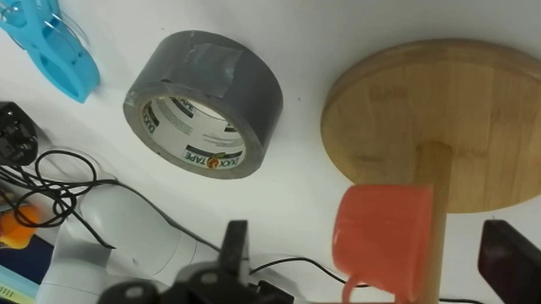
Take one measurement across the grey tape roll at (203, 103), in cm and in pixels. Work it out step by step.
True span ≈ 9.1 cm
Edge pixels: (141, 71), (270, 135)
Apparent span = √((270 - 141)² + (135 - 71)²) = 144 px
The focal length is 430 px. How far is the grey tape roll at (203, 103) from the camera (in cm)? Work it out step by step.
Distance = focal length · true span / apparent span = 430 · 9.1 / 144 = 27.2 cm
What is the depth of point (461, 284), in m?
0.479
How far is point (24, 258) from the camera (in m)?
0.782
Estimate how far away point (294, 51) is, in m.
0.269
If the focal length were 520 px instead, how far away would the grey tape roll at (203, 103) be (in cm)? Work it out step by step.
Distance = focal length · true span / apparent span = 520 · 9.1 / 144 = 32.9 cm
